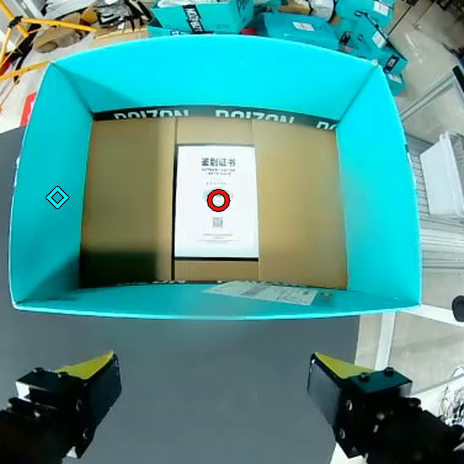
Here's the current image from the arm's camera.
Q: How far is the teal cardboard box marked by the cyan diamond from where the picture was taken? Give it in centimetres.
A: 27
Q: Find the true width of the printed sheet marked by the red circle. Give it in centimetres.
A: 11
